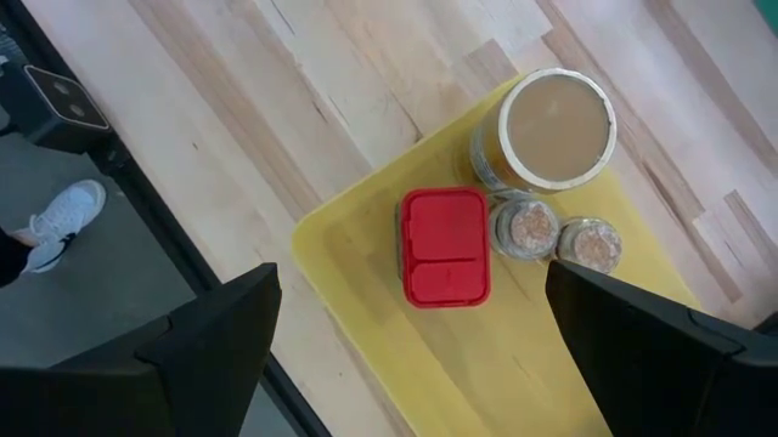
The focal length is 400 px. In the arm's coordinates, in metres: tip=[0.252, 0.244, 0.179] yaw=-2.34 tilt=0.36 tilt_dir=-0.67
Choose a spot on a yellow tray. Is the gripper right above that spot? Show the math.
Yellow tray: at (366, 244)
Going straight down, the gripper lands at: (413, 250)
Error right in the image: about -0.033 m
Error up in the image: about -0.002 m
Image right, in the arm's axes = (cos(yaw), sin(yaw)) = (cos(-2.34), sin(-2.34)) = (-0.696, -0.718)
Image up, in the arm's axes = (-sin(yaw), cos(yaw)) = (0.718, -0.696)
Move = error right * image right + error up * image up = -0.033 * (-0.696, -0.718) + (-0.002) * (0.718, -0.696) = (0.022, 0.025) m
Target = tip + move = (0.252, 0.244) + (0.022, 0.025) = (0.274, 0.269) m
Distance to move = sqrt(0.022^2 + 0.025^2) = 0.033 m
Lined up (within 0.02 m)? 0.033 >= 0.02, so no
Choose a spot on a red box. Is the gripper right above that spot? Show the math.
Red box: at (446, 247)
Going straight down, the gripper lands at: (413, 250)
Error right in the image: about 0.018 m
Error up in the image: about 0.003 m
Image right, in the arm's axes = (cos(yaw), sin(yaw)) = (cos(-2.34), sin(-2.34)) = (-0.696, -0.718)
Image up, in the arm's axes = (-sin(yaw), cos(yaw)) = (0.718, -0.696)
Move = error right * image right + error up * image up = 0.018 * (-0.696, -0.718) + 0.003 * (0.718, -0.696) = (-0.010, -0.015) m
Target = tip + move = (0.252, 0.244) + (-0.010, -0.015) = (0.242, 0.229) m
Distance to move = sqrt((-0.010)^2 + (-0.015)^2) = 0.018 m
Lined up (within 0.02 m)? 0.018 < 0.02, so yes
